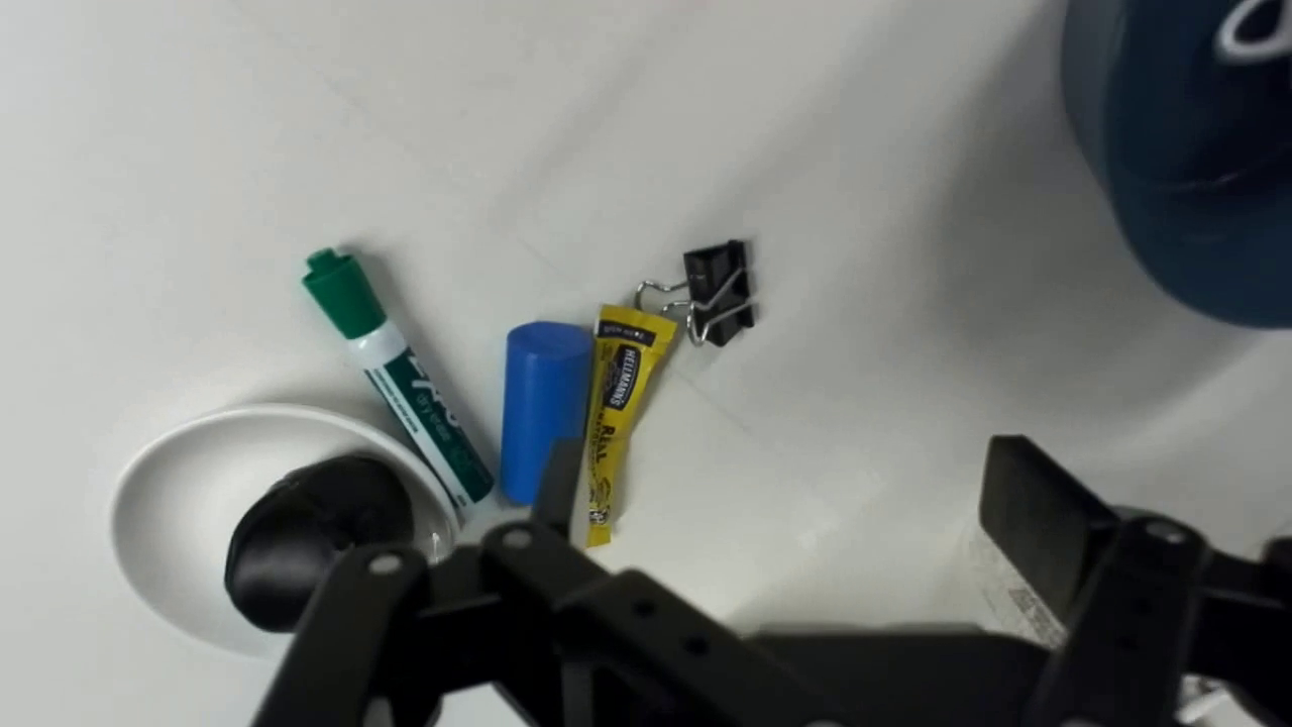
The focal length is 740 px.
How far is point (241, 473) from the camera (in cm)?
26.2
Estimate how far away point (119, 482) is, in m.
0.244
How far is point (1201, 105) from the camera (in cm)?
25.3
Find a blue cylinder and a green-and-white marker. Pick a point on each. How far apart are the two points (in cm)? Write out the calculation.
Blue cylinder: pixel (546, 403), depth ≈ 24.2 cm
Green-and-white marker: pixel (405, 389), depth ≈ 24.8 cm
Gap across the image ≈ 4.8 cm
Depth gap = 24.8 − 24.2 = 0.6 cm
Total distance = √(gap across the image² + depth gap²) = √(4.8² + 0.6²) = 4.8 cm
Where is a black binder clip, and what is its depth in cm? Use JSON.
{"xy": [718, 292], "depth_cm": 25.2}
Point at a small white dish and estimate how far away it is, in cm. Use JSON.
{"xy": [176, 505], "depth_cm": 26.1}
